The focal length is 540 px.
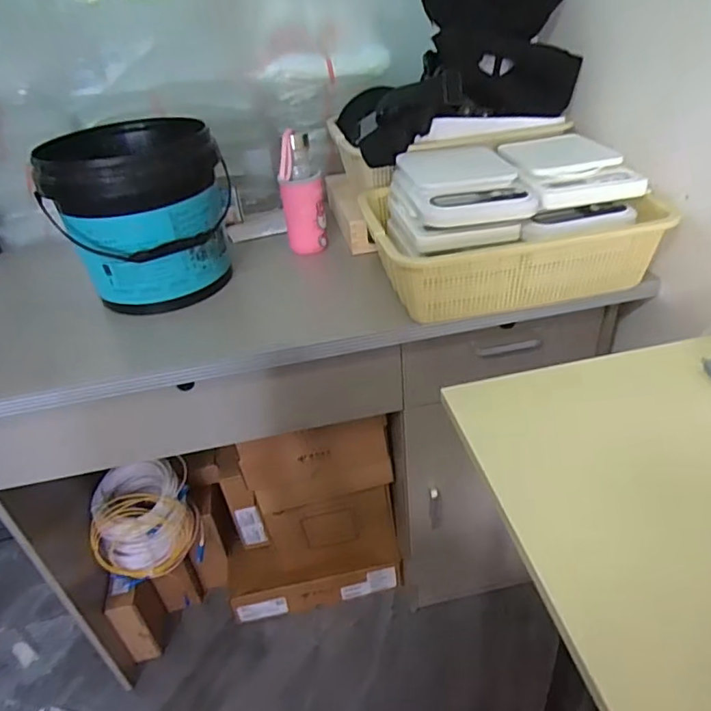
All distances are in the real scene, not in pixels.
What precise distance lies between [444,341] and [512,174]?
233 millimetres

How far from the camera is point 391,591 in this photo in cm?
117.9

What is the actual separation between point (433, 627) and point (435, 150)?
911mm

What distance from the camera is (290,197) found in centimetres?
82.6

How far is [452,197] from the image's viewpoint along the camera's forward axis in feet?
2.16

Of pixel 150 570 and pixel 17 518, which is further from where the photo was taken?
pixel 150 570

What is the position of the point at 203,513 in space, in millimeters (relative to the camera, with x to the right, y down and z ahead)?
(-317, 329, 1125)

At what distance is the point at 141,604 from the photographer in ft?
3.57

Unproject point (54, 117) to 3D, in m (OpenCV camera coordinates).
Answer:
(-0.511, -0.404, 0.916)

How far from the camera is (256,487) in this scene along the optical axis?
952 millimetres

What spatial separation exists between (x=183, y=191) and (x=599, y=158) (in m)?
0.56

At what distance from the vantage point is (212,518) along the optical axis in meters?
1.15

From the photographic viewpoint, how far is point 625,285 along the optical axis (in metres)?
0.69

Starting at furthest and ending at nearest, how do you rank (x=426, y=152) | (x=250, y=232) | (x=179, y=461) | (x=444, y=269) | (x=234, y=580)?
(x=234, y=580) → (x=179, y=461) → (x=250, y=232) → (x=426, y=152) → (x=444, y=269)

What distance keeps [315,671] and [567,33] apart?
1213mm

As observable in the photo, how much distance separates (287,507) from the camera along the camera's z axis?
3.392ft

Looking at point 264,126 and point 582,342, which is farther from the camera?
point 264,126

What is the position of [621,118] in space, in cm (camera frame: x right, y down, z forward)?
(36.4, -32.4, 73.9)

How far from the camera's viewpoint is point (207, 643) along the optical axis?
1203mm

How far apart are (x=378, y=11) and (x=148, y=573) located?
3.643ft

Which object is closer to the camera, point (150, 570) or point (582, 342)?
point (582, 342)

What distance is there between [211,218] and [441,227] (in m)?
0.32

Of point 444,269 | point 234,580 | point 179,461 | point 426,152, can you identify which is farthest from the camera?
point 234,580
